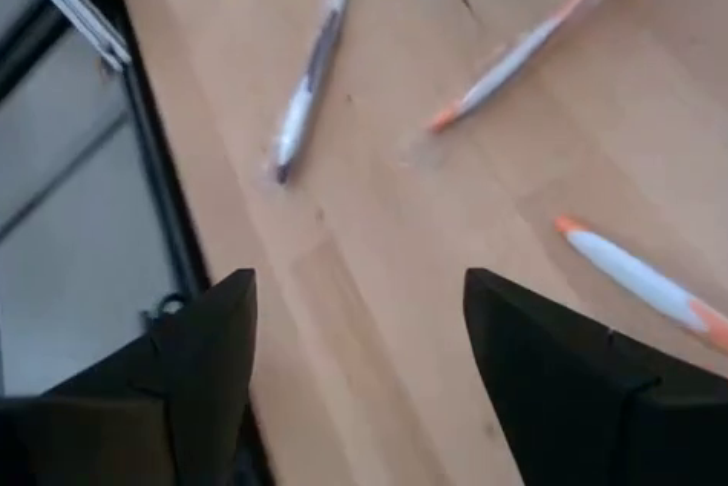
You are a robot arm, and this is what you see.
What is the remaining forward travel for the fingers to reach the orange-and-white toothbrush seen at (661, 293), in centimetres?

8.3

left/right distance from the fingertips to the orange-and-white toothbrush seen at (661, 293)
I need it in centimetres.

right 13.0

